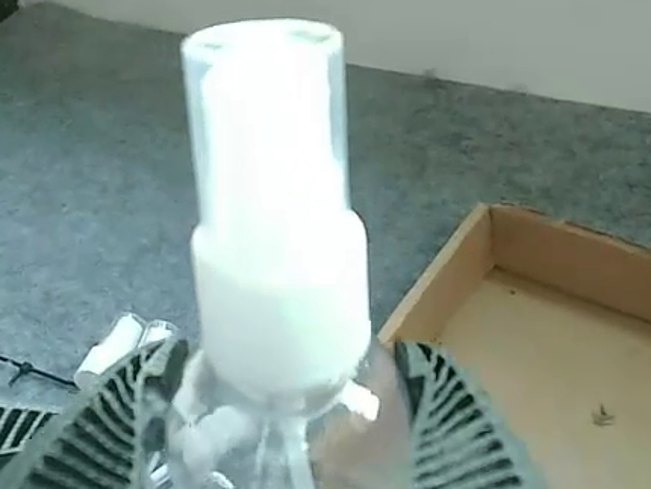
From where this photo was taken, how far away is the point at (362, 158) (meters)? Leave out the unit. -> 0.430
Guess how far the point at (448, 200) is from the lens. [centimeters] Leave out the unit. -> 39.3
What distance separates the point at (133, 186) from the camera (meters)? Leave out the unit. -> 0.442
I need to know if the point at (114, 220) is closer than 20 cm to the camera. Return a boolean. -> false
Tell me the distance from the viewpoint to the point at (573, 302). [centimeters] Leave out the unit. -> 32.9
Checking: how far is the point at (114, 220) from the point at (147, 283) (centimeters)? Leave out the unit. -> 6.5
